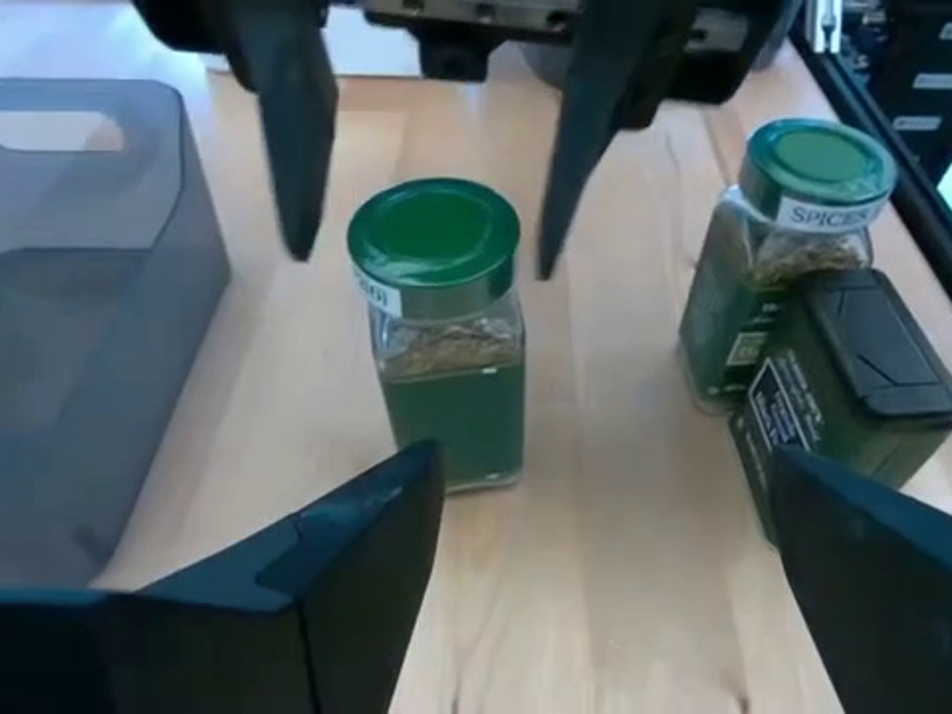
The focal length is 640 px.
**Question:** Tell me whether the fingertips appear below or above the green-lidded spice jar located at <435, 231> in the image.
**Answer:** Below.

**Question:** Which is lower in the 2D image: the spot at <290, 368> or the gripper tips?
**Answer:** The gripper tips.

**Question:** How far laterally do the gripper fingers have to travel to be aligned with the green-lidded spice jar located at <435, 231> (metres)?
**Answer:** Left by 0.036 m.

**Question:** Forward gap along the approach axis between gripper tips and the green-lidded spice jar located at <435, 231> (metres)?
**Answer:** Approximately 0.072 m.

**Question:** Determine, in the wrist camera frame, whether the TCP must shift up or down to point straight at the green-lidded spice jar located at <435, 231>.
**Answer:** Up.

